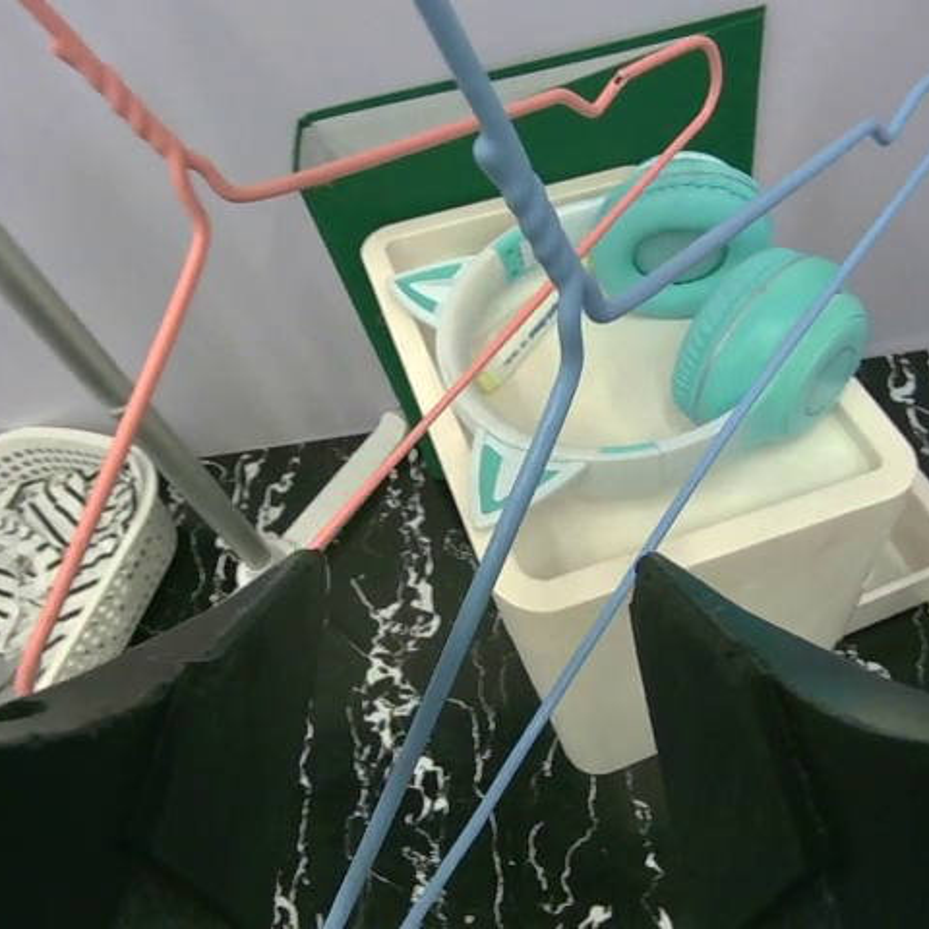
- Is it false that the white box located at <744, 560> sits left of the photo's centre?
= yes
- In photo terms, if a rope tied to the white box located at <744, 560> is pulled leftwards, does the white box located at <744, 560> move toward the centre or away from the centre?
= toward the centre
